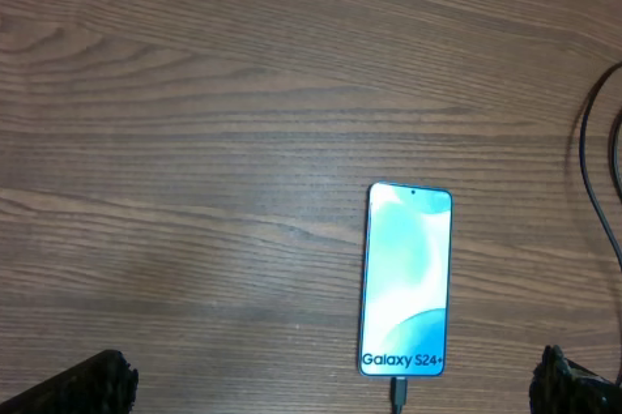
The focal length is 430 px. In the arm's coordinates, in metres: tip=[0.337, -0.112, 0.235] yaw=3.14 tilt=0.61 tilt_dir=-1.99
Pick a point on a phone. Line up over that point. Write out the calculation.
Phone: pixel (403, 344)
Going straight down, the gripper lands at: (251, 297)
Error right in the image ≈ 0.122 m
Error up in the image ≈ -0.039 m
Image right, in the arm's axes = (cos(yaw), sin(yaw)) = (cos(3.14), sin(3.14)) = (-1.000, 0.002)
Image up, in the arm's axes = (-sin(yaw), cos(yaw)) = (-0.002, -1.000)
Move = error right * image right + error up * image up = 0.122 * (-1.000, 0.002) + (-0.039) * (-0.002, -1.000) = (-0.122, 0.039) m
Goal = tip + move = (0.337, -0.112) + (-0.122, 0.039) = (0.215, -0.073) m
Length of the move = sqrt((-0.122)^2 + 0.039^2) = 0.128 m
Lined up before moving (within 0.02 m)? 0.128 >= 0.02, so no
